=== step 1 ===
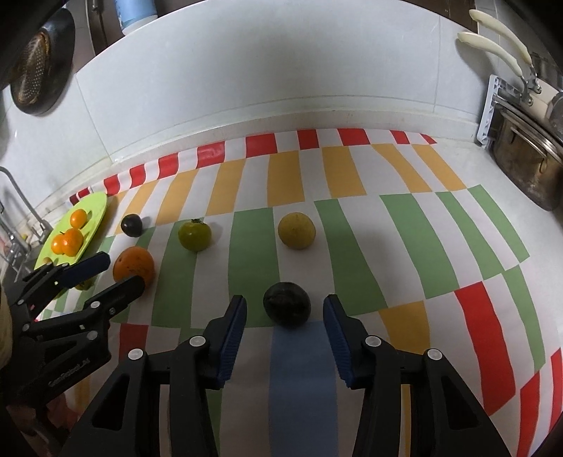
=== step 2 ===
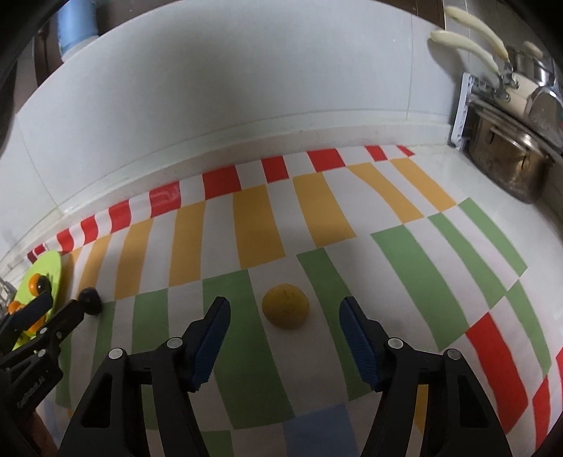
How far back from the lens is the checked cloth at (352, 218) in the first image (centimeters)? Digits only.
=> 18.7
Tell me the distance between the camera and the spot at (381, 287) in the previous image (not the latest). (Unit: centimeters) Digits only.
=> 14.3
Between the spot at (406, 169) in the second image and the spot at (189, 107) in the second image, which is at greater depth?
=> spot at (406, 169) in the second image
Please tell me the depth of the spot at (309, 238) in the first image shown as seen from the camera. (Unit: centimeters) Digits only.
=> 16.2
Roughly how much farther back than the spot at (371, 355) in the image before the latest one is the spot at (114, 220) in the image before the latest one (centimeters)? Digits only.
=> 17.3
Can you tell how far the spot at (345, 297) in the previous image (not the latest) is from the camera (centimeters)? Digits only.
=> 14.2
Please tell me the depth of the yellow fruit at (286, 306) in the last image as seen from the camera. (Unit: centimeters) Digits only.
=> 12.3
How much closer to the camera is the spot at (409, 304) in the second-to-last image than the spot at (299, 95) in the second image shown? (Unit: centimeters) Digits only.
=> 9.5
